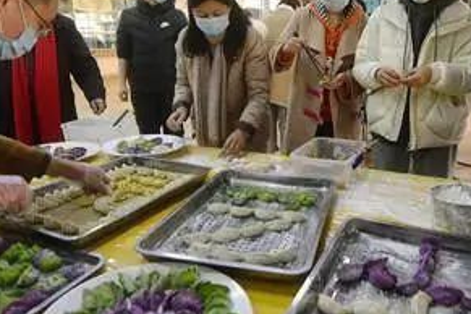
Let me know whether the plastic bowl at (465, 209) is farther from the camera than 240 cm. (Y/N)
N
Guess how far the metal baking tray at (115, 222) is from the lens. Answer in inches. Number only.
50.8
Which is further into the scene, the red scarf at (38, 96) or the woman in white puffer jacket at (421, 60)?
red scarf
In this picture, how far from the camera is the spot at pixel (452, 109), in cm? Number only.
180.7
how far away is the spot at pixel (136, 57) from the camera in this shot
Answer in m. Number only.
2.952
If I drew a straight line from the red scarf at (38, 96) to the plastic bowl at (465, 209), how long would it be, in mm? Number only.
1815
